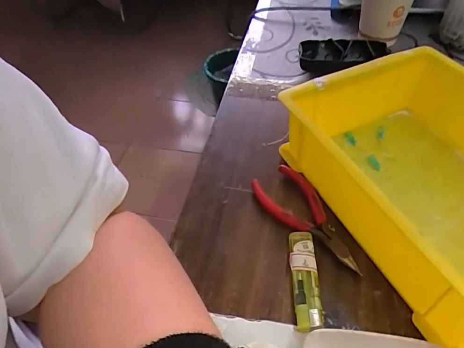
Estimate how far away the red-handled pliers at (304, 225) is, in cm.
31.5
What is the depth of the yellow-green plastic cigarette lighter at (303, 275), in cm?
27.6
